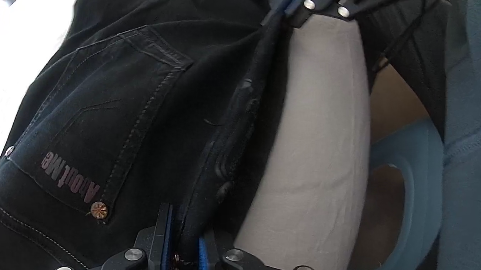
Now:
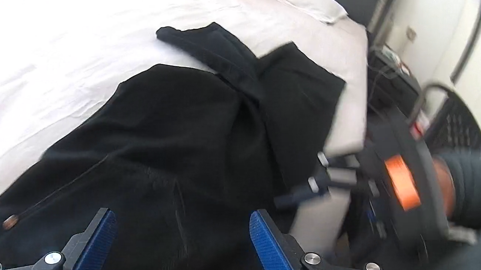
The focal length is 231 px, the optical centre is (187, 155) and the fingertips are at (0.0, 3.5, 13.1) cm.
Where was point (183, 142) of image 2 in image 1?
[145, 4]
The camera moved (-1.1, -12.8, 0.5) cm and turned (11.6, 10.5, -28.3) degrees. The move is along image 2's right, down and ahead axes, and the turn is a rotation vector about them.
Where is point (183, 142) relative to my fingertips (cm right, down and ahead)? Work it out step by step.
Match in image 1: (145, 4)
Lens distortion: too large to triangulate
Depth by eye ≈ 27.8 cm
Right of the camera = (x - centre x) · depth / focal length = (183 - 187) · 27.8 / 231 = -0.5 cm
Down from the camera = (y - centre y) · depth / focal length = (142 - 155) · 27.8 / 231 = -1.6 cm
From the fingertips = (right, down, depth) - fingertips = (-0.5, -1.6, 27.8) - (0.0, 3.5, 13.1) = (-0.5, -5.1, 14.7) cm
Between the fingers? no
